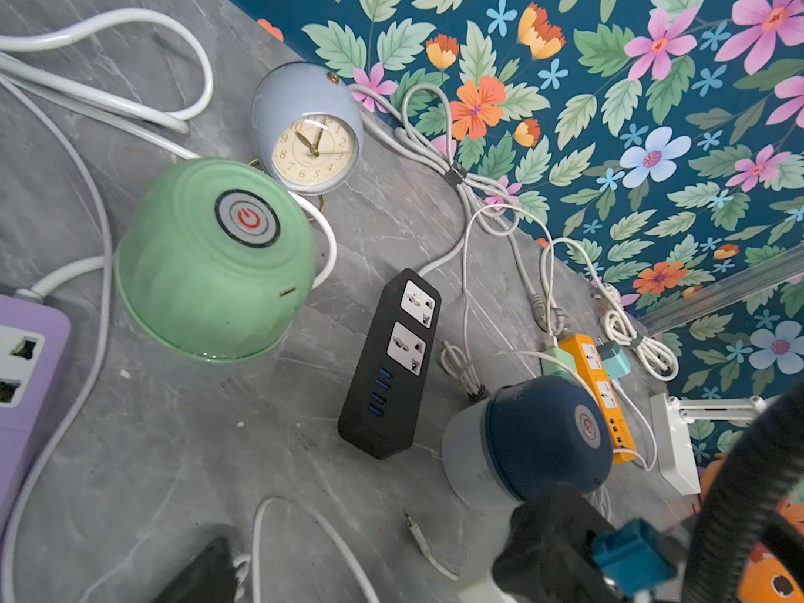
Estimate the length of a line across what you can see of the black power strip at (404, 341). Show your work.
Real size ≈ 15.6 cm
Edges: (368, 453), (424, 281)
Size in the image = √((424 − 368)² + (453 − 281)²) = 181 px
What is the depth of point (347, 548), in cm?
25.7
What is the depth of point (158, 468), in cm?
21.4
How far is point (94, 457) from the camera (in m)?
0.20
